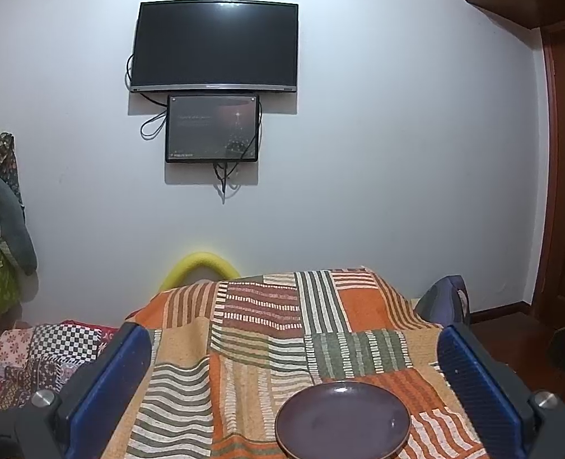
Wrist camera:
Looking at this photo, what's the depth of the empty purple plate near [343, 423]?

Around 443 millimetres.

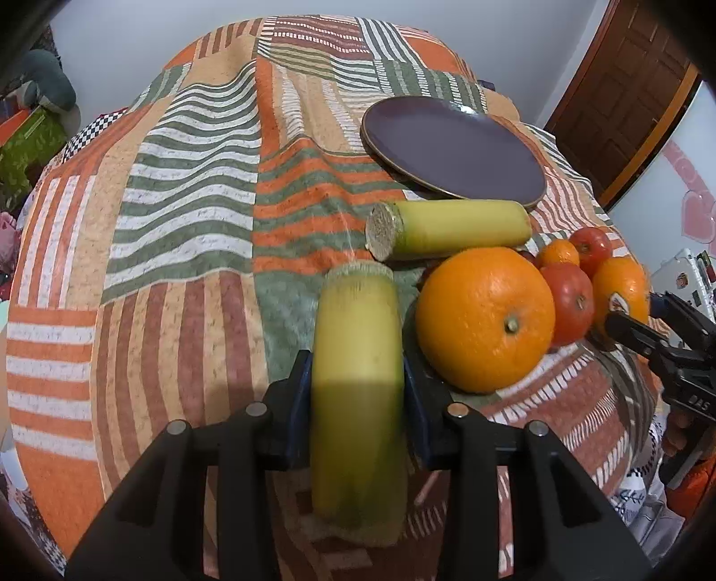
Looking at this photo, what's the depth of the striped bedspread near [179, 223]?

Around 145 millimetres.

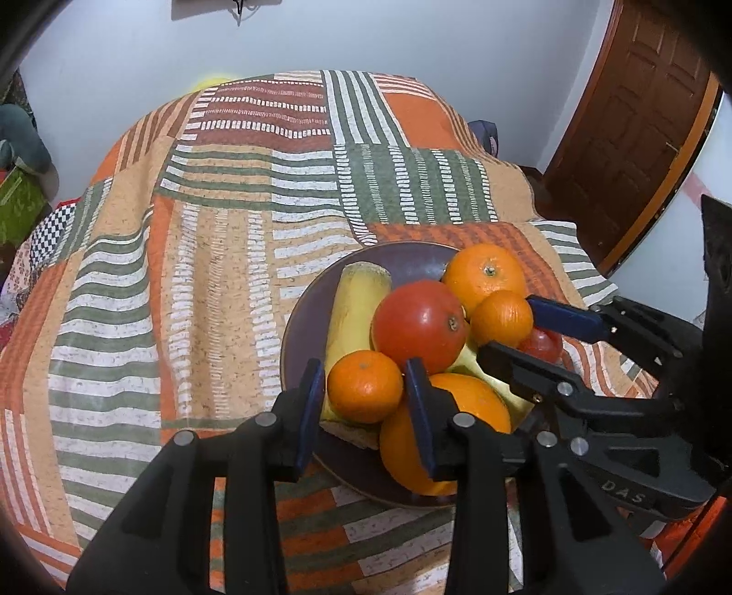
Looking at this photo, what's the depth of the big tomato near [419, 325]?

Around 125 millimetres.

